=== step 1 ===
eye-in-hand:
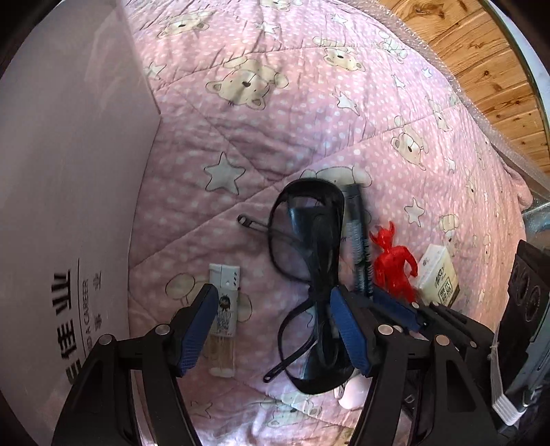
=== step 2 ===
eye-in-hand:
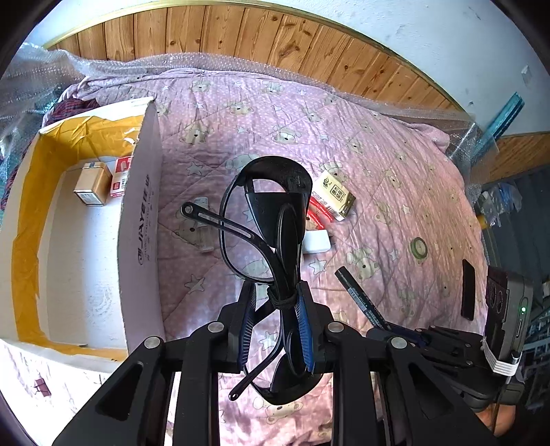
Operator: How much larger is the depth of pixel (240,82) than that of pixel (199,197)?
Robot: It's 13.6 cm farther away.
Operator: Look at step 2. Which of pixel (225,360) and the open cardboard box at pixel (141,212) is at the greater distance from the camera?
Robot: The open cardboard box at pixel (141,212) lies farther out.
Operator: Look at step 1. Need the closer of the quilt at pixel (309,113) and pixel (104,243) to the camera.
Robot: The closer one is pixel (104,243).
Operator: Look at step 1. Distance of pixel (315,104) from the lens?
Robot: Maybe 15.0 cm.
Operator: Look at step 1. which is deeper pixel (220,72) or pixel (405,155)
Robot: The more distant is pixel (405,155).
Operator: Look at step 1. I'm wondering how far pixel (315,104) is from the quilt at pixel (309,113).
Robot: ~1.3 cm
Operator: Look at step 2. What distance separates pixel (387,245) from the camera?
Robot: 36.1 cm from the camera.
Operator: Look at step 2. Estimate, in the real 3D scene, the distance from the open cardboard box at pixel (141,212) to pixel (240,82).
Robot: Looks like 43.7 cm.
